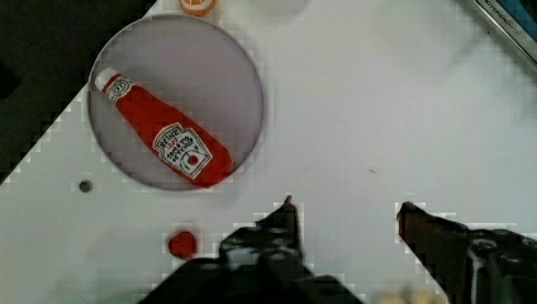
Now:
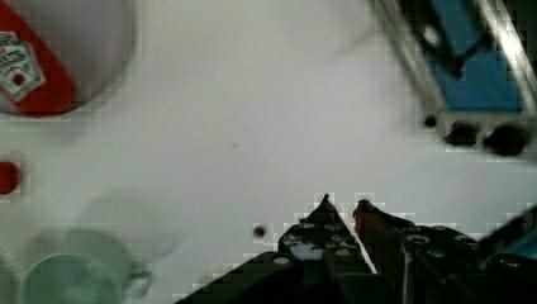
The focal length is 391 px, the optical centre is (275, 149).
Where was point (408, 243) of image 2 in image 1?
on the gripper
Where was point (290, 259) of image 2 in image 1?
on the gripper
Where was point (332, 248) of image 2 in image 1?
on the gripper
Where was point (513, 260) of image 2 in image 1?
on the gripper
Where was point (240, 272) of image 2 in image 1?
on the gripper
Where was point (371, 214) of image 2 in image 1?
on the gripper
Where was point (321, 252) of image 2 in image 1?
on the gripper
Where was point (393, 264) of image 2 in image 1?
on the gripper
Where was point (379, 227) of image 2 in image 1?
on the gripper
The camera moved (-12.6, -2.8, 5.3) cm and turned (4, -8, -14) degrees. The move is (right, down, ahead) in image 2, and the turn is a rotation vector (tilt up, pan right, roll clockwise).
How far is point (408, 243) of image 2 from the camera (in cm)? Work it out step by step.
In image 1: it moves with the camera, so can't triangulate
Depth ~ 12.2 cm
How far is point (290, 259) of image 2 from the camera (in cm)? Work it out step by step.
In image 1: it moves with the camera, so can't triangulate
Depth ~ 10.8 cm
